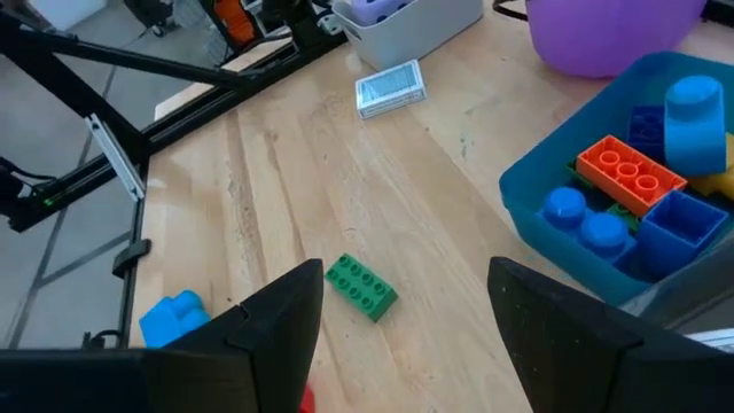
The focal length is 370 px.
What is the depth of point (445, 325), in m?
0.298
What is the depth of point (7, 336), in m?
1.868
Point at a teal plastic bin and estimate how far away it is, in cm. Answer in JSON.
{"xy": [551, 234], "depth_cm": 25.6}
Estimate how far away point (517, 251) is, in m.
0.312
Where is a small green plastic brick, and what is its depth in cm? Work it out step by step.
Position in the image: (361, 286)
Opposite edges: (349, 300), (372, 272)
Span in pixels = sqrt((372 - 349)^2 + (300 - 272)^2) = 36 px
Actual span: about 3.2 cm
Distance from the camera = focal length * actual span / span in pixels = 370 * 3.2 / 36 = 32.9 cm
